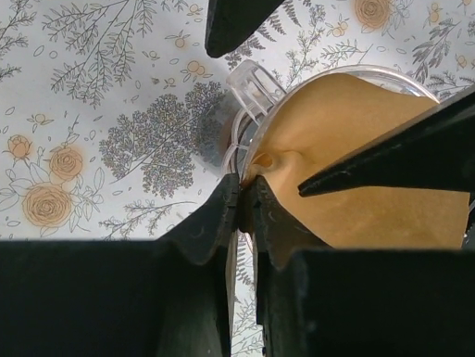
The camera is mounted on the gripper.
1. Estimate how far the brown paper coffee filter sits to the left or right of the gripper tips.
right 39 mm
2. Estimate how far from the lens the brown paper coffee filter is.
152 mm
